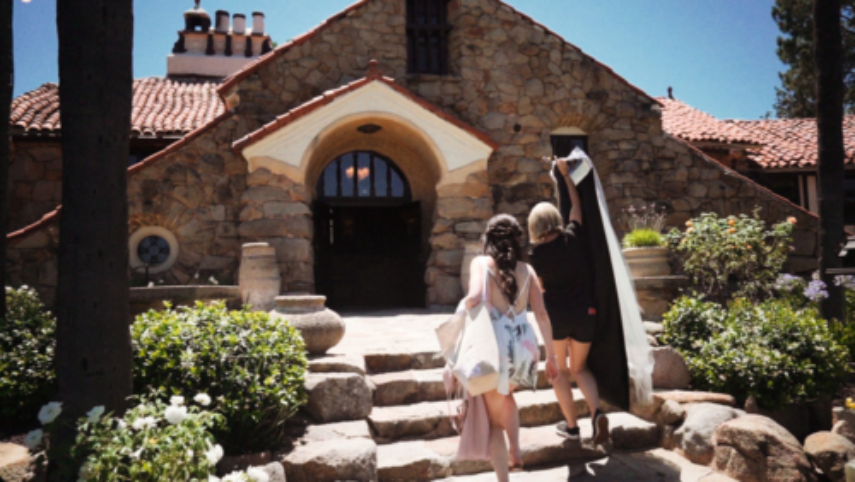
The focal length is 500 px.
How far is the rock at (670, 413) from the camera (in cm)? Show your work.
Edge pixels: (657, 413), (685, 413)
Actual size ≈ 23.7 cm
Size in pixels = 685 - 657 = 28 px
Depth = focal length * actual size / size in pixels = 500 * 23.7 / 28 = 423.2 cm
